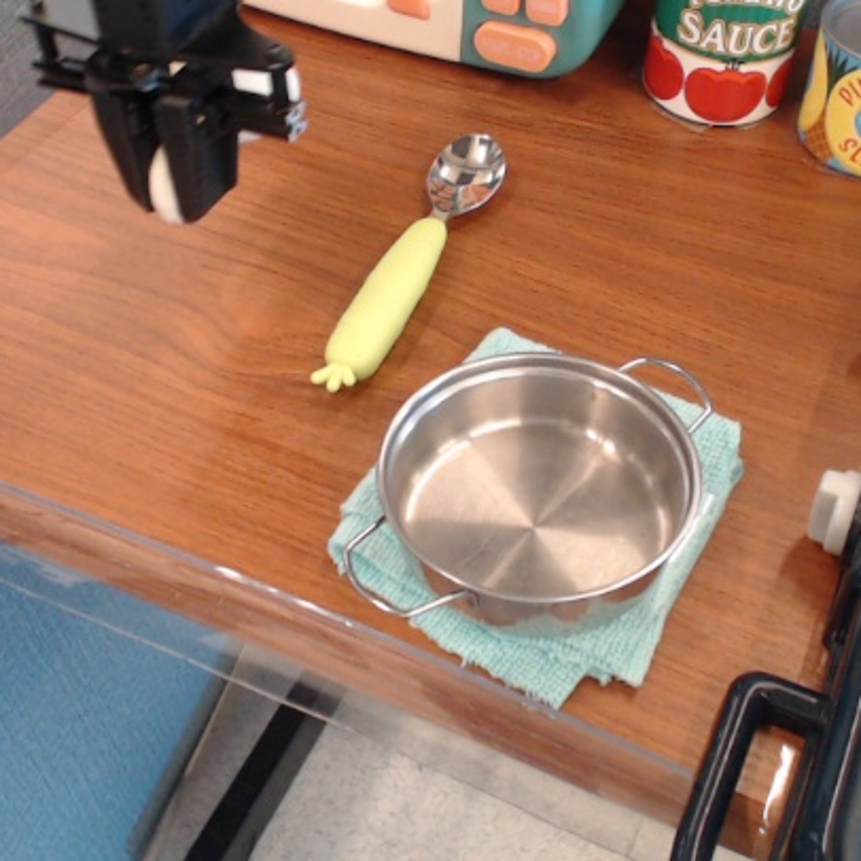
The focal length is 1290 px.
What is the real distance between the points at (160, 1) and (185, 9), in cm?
1.3
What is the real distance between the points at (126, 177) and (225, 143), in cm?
3.7
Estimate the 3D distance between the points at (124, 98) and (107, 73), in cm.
1.1
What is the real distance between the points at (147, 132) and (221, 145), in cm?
2.6
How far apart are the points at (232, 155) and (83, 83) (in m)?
0.055
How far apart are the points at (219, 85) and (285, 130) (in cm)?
2.8
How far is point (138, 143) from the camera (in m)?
0.445
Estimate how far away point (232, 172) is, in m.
0.463
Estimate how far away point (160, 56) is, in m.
0.414
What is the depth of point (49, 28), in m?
0.432
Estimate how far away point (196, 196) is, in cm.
44.5
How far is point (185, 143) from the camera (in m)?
0.430
